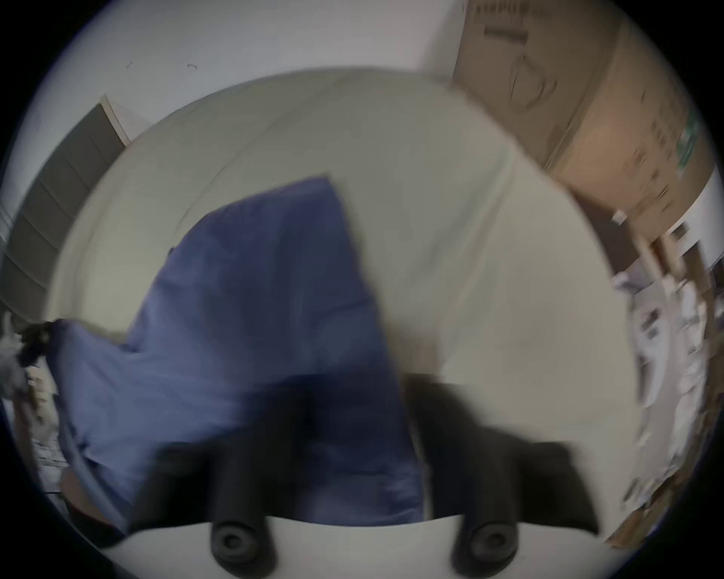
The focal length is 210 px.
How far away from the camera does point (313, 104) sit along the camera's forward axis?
202 mm

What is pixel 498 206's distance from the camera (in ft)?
0.466

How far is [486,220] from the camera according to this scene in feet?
0.447

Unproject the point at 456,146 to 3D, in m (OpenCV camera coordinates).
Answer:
(0.096, -0.146, 0.172)

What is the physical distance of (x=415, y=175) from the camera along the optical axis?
0.150 meters

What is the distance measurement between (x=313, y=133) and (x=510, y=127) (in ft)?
0.997

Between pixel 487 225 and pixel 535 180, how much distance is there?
0.127 m

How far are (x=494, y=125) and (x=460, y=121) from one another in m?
0.068

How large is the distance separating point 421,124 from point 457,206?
131mm

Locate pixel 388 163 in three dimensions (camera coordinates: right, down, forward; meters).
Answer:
(0.022, -0.104, 0.155)

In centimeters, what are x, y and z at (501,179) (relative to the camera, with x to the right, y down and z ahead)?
(13.2, -10.4, 15.6)

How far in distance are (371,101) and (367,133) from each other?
0.329ft

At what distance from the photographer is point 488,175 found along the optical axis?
0.156m

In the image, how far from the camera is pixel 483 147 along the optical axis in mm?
176

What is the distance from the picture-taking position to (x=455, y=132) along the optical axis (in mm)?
184

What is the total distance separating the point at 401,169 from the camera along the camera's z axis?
0.153 meters

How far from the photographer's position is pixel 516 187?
155 millimetres

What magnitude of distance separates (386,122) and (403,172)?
0.305 ft
